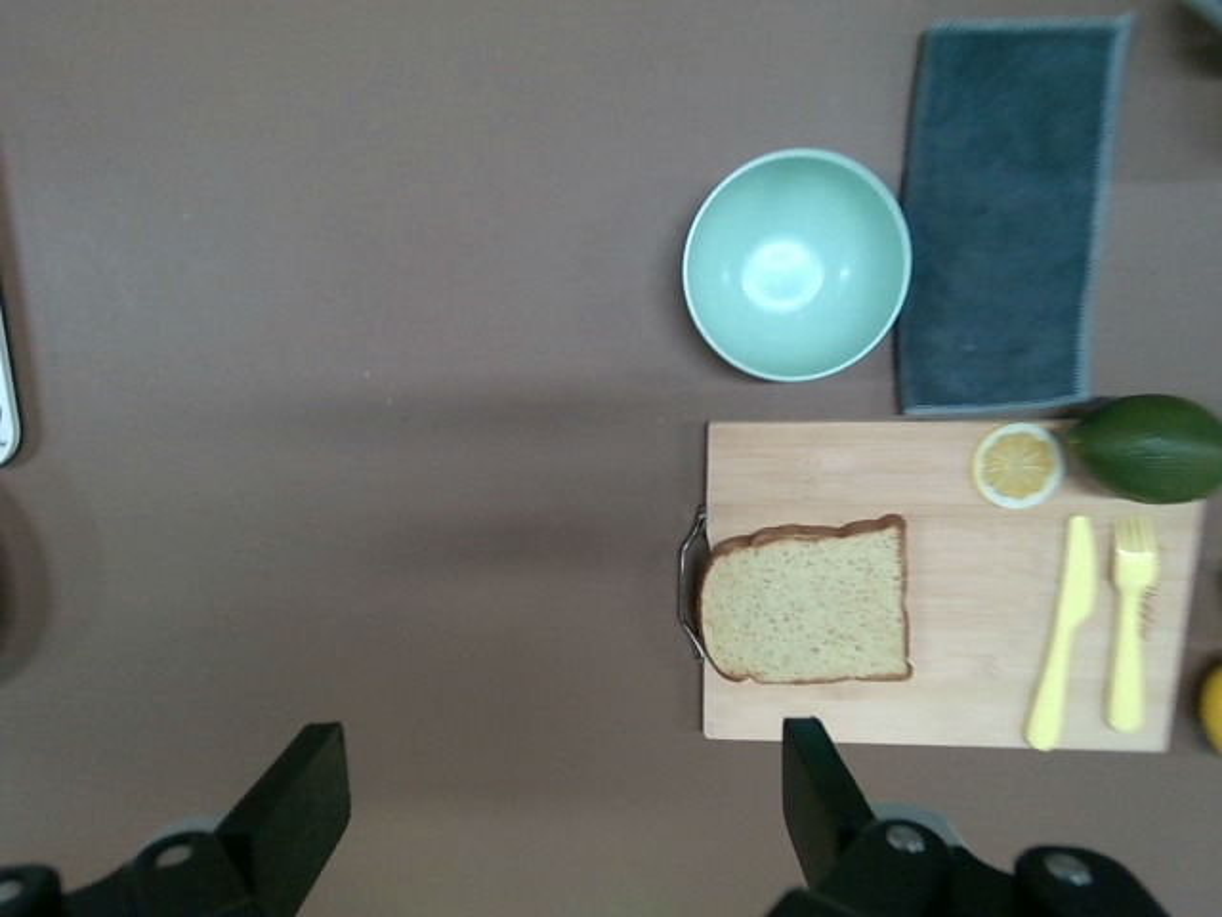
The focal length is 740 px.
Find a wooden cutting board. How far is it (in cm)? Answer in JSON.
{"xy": [982, 562], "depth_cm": 50.4}
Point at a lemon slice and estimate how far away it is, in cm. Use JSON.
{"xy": [1016, 463], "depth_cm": 48.6}
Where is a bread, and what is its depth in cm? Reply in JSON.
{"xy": [804, 602], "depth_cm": 50.1}
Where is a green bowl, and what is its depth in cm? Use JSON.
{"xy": [799, 247], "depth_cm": 47.0}
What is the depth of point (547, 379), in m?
0.511
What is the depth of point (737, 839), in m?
0.569
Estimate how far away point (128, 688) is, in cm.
58.1
